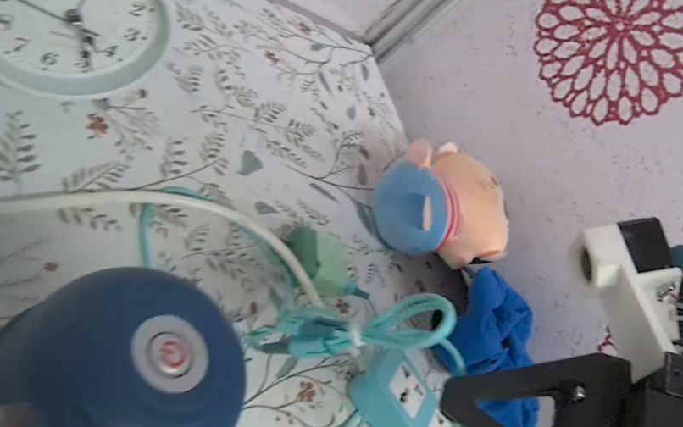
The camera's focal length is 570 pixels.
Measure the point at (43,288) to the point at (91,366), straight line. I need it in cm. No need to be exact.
They're about 14 cm apart.

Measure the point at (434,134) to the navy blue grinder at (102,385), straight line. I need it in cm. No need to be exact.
They're about 62 cm apart.

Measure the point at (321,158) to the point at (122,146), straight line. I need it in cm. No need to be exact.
They're about 19 cm apart.

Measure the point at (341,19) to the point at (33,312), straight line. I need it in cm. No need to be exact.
They're about 58 cm apart.

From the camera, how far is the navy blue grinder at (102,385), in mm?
It's roughly 209 mm from the lens.

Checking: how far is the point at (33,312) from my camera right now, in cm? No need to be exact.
Depth: 22 cm.

